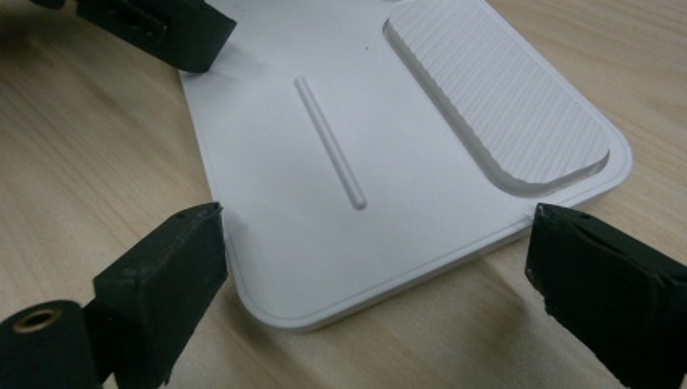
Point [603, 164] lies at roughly 0.111 m from the camera.
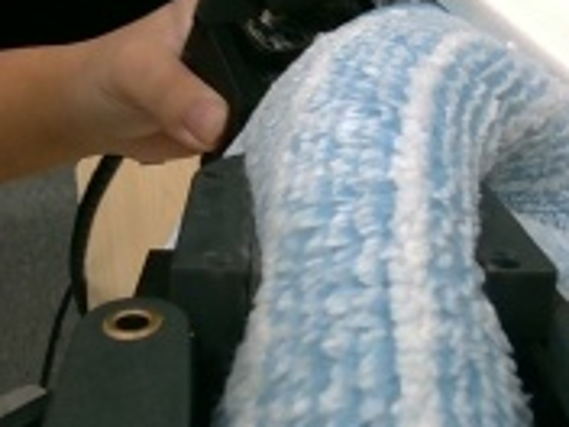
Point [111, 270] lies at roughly 0.504 m from the camera.
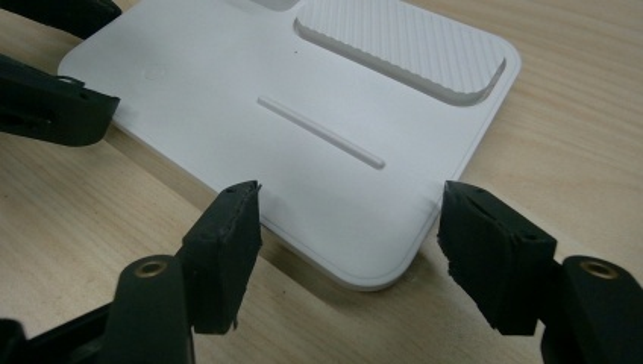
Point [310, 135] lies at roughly 0.121 m from the camera.
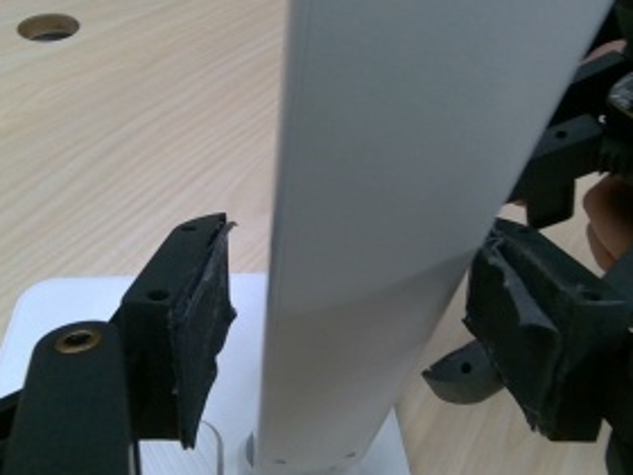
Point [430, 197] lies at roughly 0.074 m from the camera.
